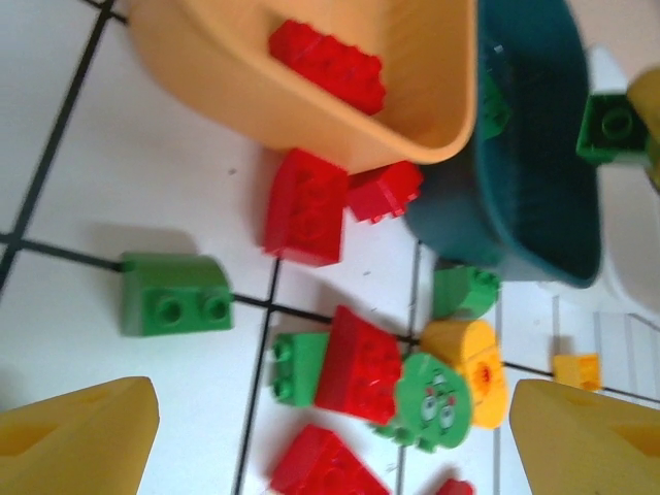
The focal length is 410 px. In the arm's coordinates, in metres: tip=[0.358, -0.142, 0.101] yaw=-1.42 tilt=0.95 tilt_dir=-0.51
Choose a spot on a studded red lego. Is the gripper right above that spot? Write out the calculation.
Studded red lego: pixel (361, 373)
Spot straight below the gripper: (185, 377)
Offset right in the image ≈ 0.062 m
Offset up in the image ≈ 0.001 m
Image right, in the arm's axes = (cos(yaw), sin(yaw)) = (cos(-1.42), sin(-1.42)) = (0.150, -0.989)
Image up, in the arm's axes = (-sin(yaw), cos(yaw)) = (0.989, 0.150)
Move = offset right · image right + offset up · image up = 0.062 · (0.150, -0.989) + 0.001 · (0.989, 0.150) = (0.010, -0.061) m
Goal = tip + move = (0.358, -0.142) + (0.010, -0.061) = (0.368, -0.203) m
Length of the move = √(0.010² + (-0.061)²) = 0.062 m
Lined up (within 0.02 m)? 0.062 ≥ 0.02, so no
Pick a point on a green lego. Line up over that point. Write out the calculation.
Green lego: pixel (175, 293)
Spot straight below the gripper: (185, 377)
Offset right in the image ≈ -0.017 m
Offset up in the image ≈ 0.029 m
Image right, in the arm's axes = (cos(yaw), sin(yaw)) = (cos(-1.42), sin(-1.42)) = (0.150, -0.989)
Image up, in the arm's axes = (-sin(yaw), cos(yaw)) = (0.989, 0.150)
Move = offset right · image right + offset up · image up = -0.017 · (0.150, -0.989) + 0.029 · (0.989, 0.150) = (0.026, 0.021) m
Goal = tip + move = (0.358, -0.142) + (0.026, 0.021) = (0.384, -0.121) m
Length of the move = √(0.026² + 0.021²) = 0.033 m
Lined up to begin with (within 0.02 m)? 0.033 ≥ 0.02, so no
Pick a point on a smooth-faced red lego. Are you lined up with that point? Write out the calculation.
Smooth-faced red lego: pixel (310, 188)
Spot straight below the gripper: (185, 377)
Offset right in the image ≈ 0.042 m
Offset up in the image ≈ 0.083 m
Image right, in the arm's axes = (cos(yaw), sin(yaw)) = (cos(-1.42), sin(-1.42)) = (0.150, -0.989)
Image up, in the arm's axes = (-sin(yaw), cos(yaw)) = (0.989, 0.150)
Move = offset right · image right + offset up · image up = 0.042 · (0.150, -0.989) + 0.083 · (0.989, 0.150) = (0.088, -0.029) m
Goal = tip + move = (0.358, -0.142) + (0.088, -0.029) = (0.446, -0.171) m
Length of the move = √(0.088² + (-0.029)²) = 0.093 m
Lined up (within 0.02 m)? 0.093 ≥ 0.02, so no
